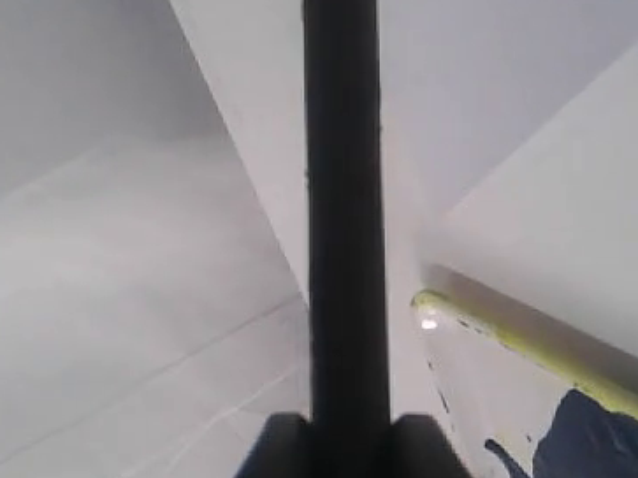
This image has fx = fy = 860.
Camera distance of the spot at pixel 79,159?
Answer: Around 58.7 cm.
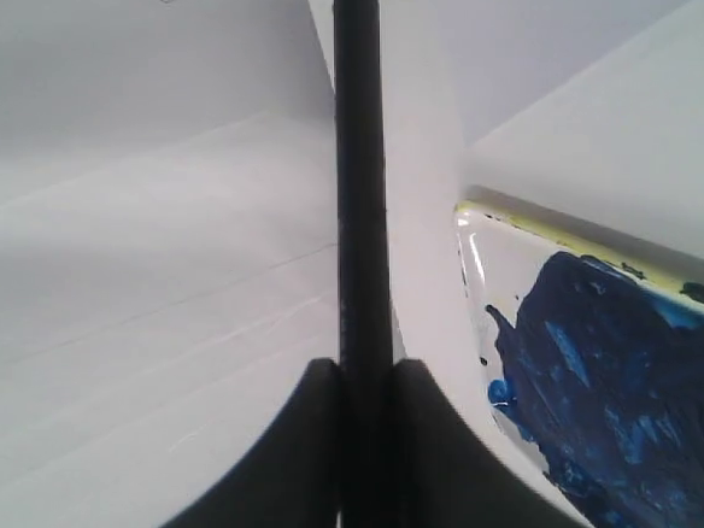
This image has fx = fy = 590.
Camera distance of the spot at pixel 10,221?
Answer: Around 60.7 cm.
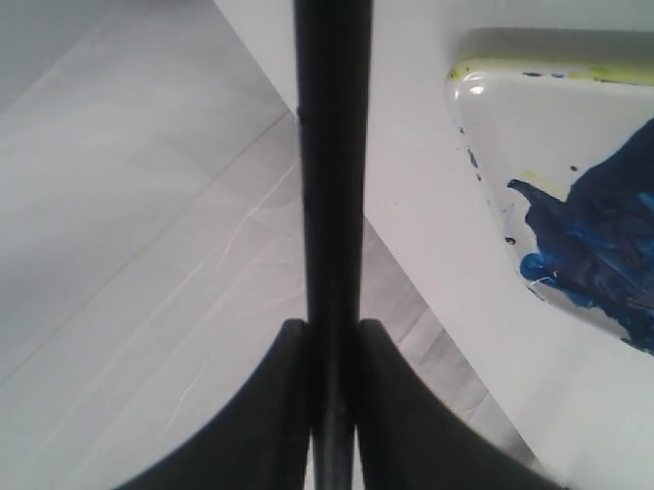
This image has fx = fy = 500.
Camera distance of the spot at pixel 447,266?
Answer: Around 46.7 cm.
